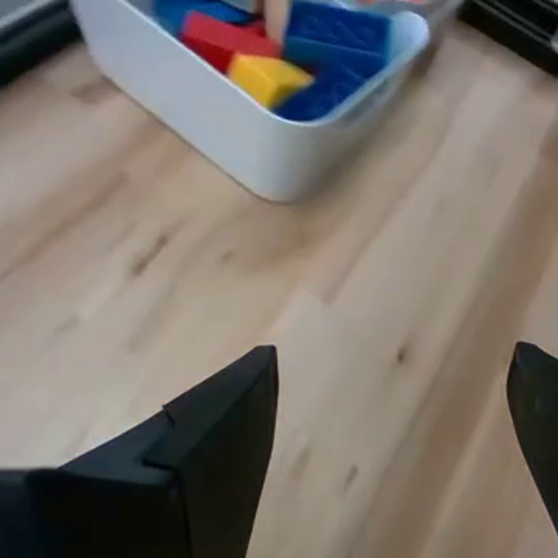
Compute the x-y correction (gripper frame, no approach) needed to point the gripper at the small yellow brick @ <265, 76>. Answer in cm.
Left: 5.3 cm and up: 6.8 cm.
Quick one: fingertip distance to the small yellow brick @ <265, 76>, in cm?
21.4 cm.
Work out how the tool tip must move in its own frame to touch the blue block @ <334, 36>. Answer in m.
Left: 0.017 m, up: 0.093 m and forward: 0.244 m.
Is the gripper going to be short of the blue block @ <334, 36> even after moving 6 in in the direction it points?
Yes.
